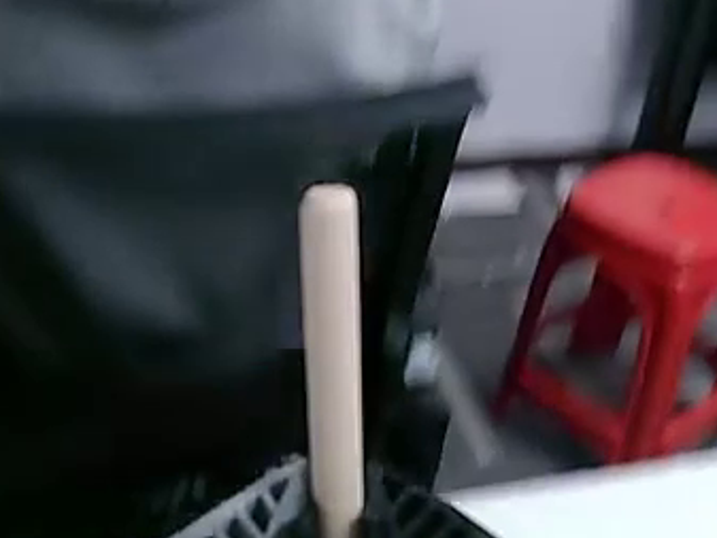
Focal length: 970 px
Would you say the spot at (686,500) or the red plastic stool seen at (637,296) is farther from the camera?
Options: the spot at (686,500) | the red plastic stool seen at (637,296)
the red plastic stool seen at (637,296)
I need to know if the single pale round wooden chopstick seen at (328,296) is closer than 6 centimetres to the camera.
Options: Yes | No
No
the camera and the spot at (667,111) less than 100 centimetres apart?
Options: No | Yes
No
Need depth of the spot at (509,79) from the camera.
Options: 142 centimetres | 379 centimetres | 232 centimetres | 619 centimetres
232 centimetres
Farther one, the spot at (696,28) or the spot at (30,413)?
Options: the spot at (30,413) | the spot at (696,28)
the spot at (696,28)
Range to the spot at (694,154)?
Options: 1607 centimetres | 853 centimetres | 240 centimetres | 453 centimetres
240 centimetres
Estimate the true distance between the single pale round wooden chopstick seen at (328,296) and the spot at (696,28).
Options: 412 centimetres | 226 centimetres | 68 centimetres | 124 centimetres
226 centimetres
